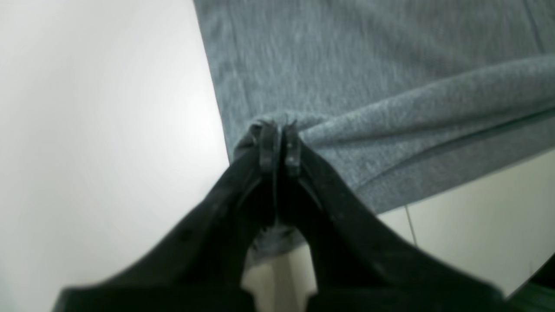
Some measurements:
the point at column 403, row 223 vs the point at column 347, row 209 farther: point at column 403, row 223
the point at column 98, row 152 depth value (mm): 157
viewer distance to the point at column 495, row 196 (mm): 211
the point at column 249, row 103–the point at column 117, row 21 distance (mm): 103
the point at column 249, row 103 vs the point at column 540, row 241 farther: point at column 540, row 241
